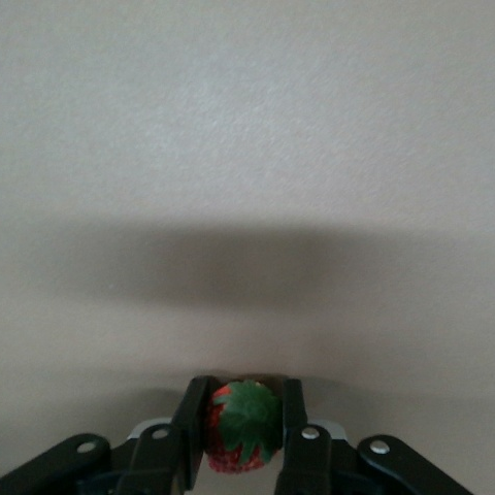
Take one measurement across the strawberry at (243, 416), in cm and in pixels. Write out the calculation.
True size ≈ 2.9 cm
Opposite edges: (243, 382), (243, 471)
Size in pixels = 471 - 382 = 89 px
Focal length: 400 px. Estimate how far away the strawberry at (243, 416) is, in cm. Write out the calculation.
Depth = focal length · true size / size in pixels = 400 · 2.9 / 89 = 13.0 cm
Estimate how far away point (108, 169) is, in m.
0.143
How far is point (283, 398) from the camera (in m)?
0.146
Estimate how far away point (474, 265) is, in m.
0.153
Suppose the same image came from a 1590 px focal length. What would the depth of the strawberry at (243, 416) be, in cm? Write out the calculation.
Depth = focal length · true size / size in pixels = 1590 · 2.9 / 89 = 51.8 cm
